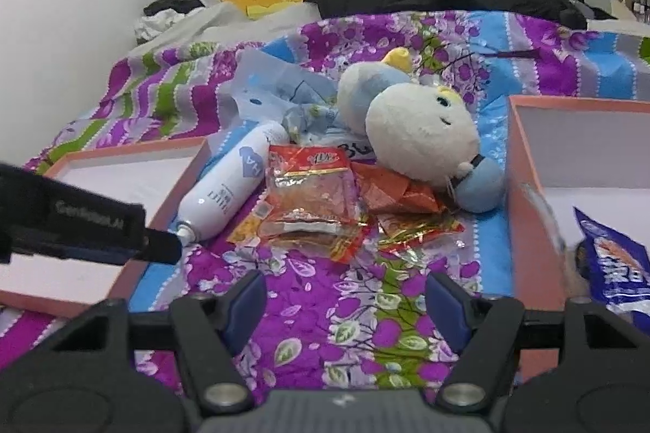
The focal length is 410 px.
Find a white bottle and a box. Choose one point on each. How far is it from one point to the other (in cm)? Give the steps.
White bottle: pixel (213, 201), depth ≈ 43.6 cm
Box: pixel (644, 167), depth ≈ 41.2 cm
Offset in the image plane ≈ 52.5 cm
Depth offset = 43.6 - 41.2 = 2.4 cm
Straight-line distance = sqrt(offset in the image plane^2 + depth offset^2) = sqrt(52.5^2 + 2.4^2) = 52.6 cm
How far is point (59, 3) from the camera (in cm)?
119.0
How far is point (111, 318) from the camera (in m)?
0.074
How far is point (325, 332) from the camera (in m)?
0.318
